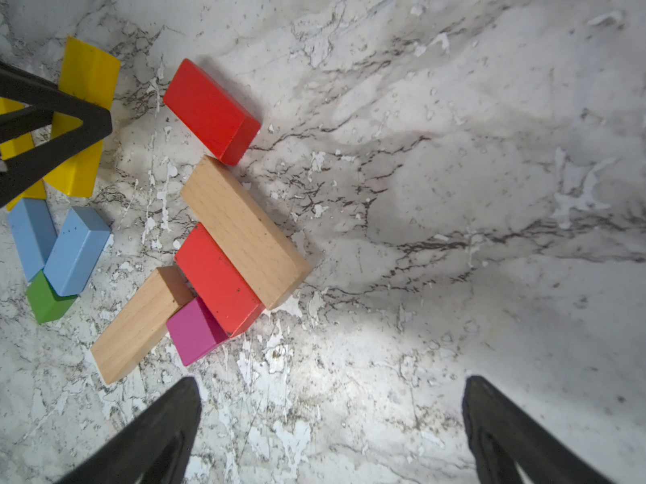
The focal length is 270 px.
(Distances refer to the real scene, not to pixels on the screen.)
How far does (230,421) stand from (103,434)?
0.128 metres

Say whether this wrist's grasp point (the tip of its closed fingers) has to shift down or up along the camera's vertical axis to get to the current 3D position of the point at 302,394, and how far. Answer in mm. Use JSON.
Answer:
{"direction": "down", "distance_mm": 31}

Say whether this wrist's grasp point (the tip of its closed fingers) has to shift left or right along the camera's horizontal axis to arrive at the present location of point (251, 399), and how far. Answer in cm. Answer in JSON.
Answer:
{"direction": "left", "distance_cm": 4.5}

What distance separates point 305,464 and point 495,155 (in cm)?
18.1

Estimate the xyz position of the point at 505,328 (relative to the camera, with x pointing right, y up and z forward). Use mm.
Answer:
(82, -36, 122)

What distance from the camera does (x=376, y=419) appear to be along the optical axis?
142 millimetres

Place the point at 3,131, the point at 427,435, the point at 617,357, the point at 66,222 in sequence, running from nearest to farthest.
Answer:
the point at 617,357
the point at 427,435
the point at 3,131
the point at 66,222

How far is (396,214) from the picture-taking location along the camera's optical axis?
137 millimetres

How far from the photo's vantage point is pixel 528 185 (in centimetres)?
11.8

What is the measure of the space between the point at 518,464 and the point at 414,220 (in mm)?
91

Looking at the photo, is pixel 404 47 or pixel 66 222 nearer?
pixel 404 47

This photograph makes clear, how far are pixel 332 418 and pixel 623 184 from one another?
0.542 ft

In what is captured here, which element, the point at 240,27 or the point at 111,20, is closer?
the point at 240,27

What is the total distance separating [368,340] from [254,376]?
0.248 feet

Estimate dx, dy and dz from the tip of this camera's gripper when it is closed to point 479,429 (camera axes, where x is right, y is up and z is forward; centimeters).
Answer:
(5.1, -0.8, -0.5)

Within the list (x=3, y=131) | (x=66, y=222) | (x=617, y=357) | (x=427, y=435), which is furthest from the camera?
(x=66, y=222)

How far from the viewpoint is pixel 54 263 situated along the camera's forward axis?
21.1cm

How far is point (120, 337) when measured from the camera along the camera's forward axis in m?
0.187

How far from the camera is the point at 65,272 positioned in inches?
8.14

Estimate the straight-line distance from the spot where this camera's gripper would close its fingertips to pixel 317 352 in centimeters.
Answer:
5.8

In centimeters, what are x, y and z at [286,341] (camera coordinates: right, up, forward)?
(-2.1, -5.4, 15.9)

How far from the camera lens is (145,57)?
0.647 feet

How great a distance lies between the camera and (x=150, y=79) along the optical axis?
196mm

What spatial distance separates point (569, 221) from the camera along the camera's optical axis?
113mm

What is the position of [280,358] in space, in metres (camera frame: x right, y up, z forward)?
(-0.025, -0.064, 0.161)

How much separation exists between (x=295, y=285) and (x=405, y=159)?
84 mm
